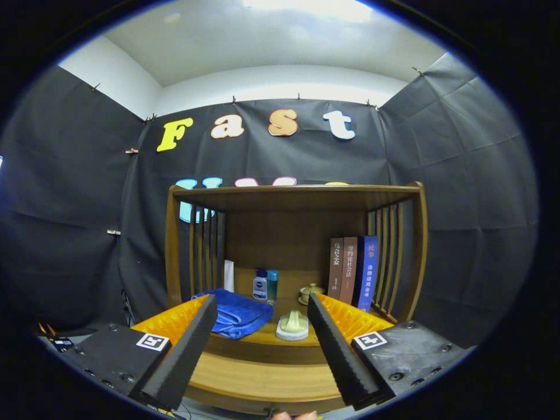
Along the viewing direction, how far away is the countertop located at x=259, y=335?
13.7 in.
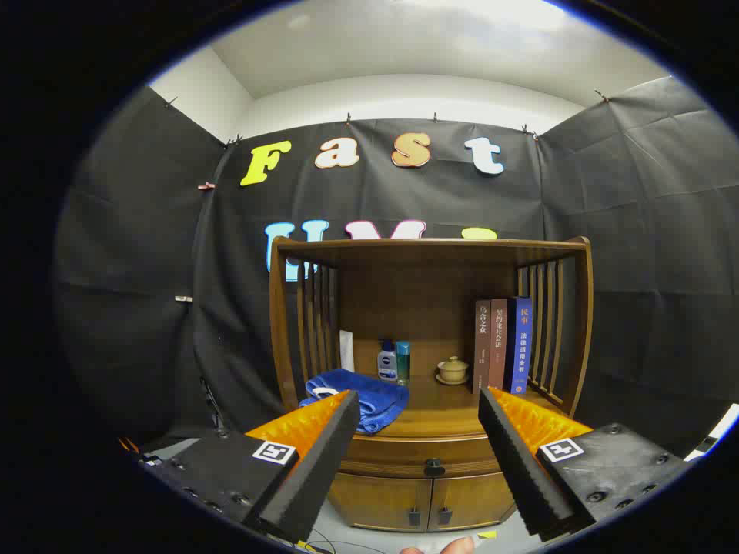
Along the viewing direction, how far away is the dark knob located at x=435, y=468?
12.2 in.
